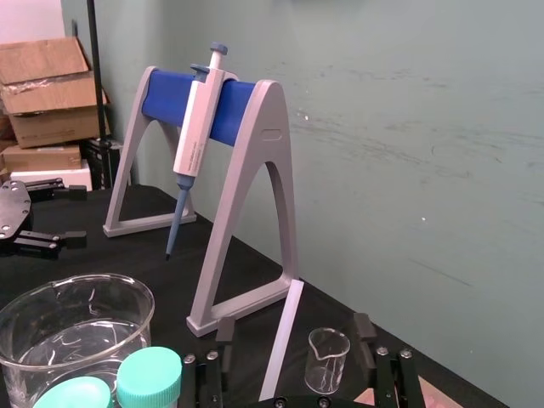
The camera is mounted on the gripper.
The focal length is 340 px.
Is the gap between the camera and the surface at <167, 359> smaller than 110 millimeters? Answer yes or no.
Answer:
no
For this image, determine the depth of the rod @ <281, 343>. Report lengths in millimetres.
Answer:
175 millimeters
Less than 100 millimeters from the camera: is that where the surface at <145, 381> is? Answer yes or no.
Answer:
no
